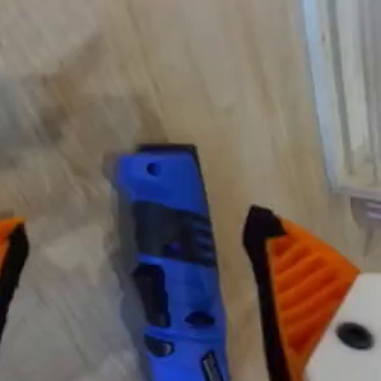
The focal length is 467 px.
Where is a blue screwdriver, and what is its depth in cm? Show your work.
Pixel: (173, 317)
Edges: (142, 309), (220, 297)
Size in pixels = √((220 − 142)² + (309 − 297)²) = 79 px
Actual size ≈ 4.0 cm
Depth = focal length × actual size / size in pixels = 467 × 4.0 / 79 = 23.6 cm
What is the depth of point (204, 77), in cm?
27.3
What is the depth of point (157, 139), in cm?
26.2
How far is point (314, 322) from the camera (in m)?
0.126
